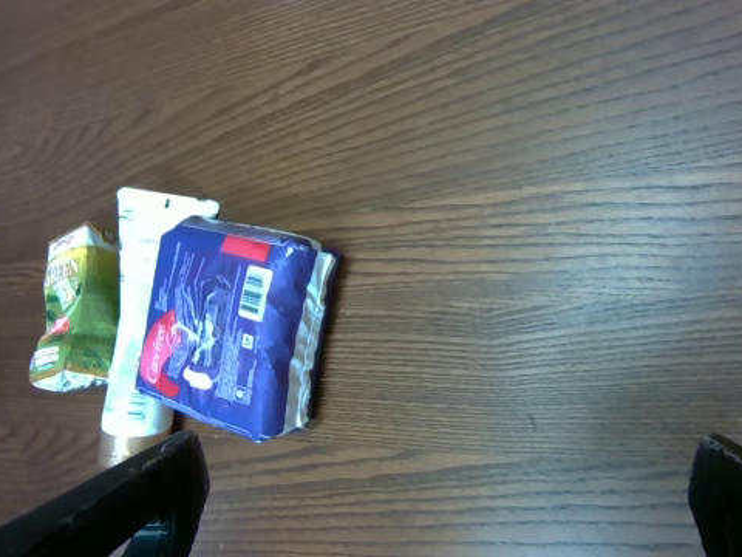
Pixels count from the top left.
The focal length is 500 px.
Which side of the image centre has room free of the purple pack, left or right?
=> right
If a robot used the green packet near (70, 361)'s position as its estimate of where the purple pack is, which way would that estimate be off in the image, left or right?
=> left
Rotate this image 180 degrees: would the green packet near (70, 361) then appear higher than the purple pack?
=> yes
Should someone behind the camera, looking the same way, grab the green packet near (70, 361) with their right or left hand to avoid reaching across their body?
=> left
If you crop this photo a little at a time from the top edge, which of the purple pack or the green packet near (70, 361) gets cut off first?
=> the purple pack
